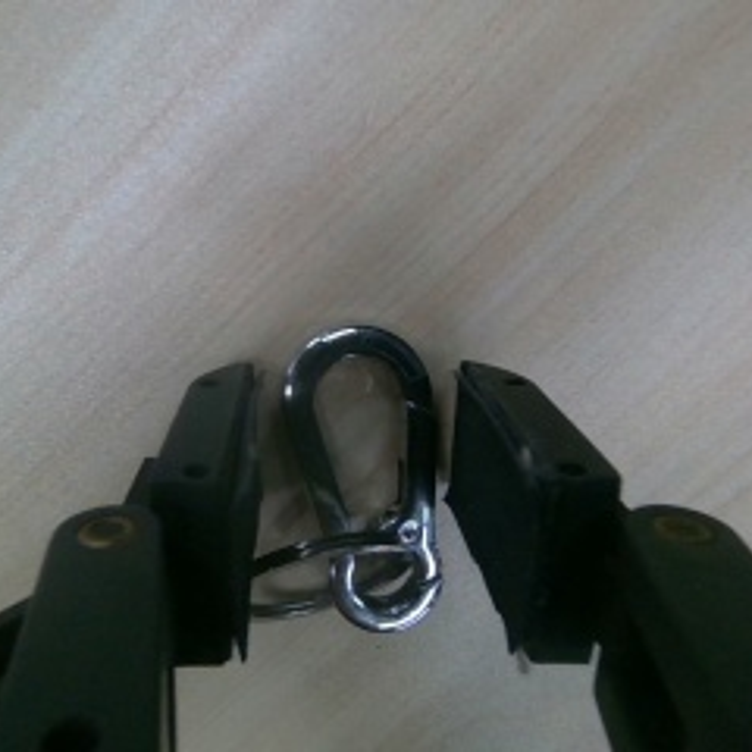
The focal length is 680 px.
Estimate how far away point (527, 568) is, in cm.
7.2
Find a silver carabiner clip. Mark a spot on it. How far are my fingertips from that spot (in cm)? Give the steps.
Where the fingertips would meet: pixel (349, 421), depth ≈ 11.4 cm
Silver carabiner clip: pixel (399, 540), depth ≈ 9.3 cm
Ahead = object depth - fingertip depth = 9.3 - 11.4 = -2.1 cm
Right of the fingertips ≈ 0.5 cm
Down from the fingertips ≈ 1.5 cm
Distance = √(ahead² + right² + down²) = √((-2.1)² + 0.5² + 1.5²) = 2.6 cm
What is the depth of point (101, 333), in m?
0.104
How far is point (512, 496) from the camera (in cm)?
7.5
